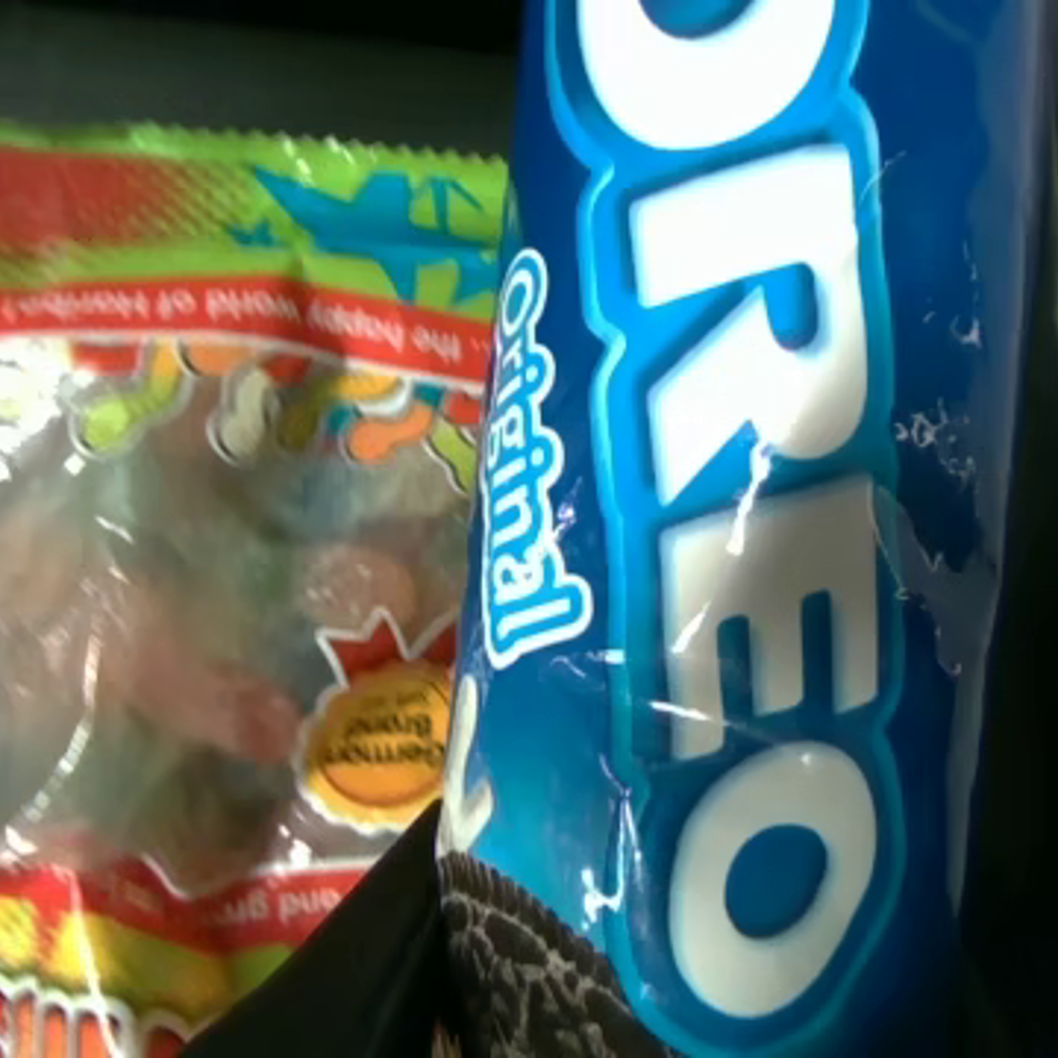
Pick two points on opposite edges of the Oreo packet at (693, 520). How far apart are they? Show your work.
Physical size ≈ 3.7 cm
Opposite edges: (481, 497), (999, 553)
Apparent size = √((999 − 481)² + (553 − 497)²) = 521 px
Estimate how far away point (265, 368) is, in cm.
11.7
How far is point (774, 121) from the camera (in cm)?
6.3
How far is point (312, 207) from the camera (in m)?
0.122
